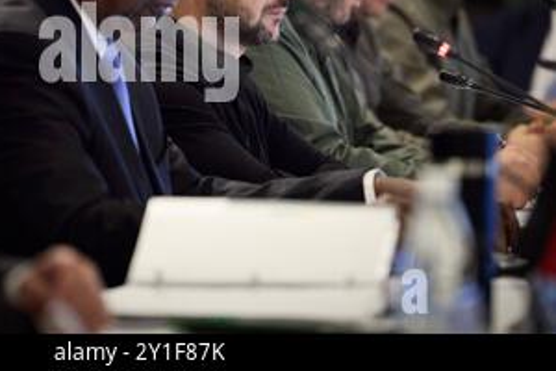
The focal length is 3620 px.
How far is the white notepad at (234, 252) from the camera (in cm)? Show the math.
Opposite edges: (103, 294), (387, 301)
Real size ≈ 28.1 cm
Apparent size = √((387 - 103)² + (301 - 294)²) = 284 px
Depth = focal length × real size / apparent size = 3620 × 28.1 / 284 = 358.2 cm
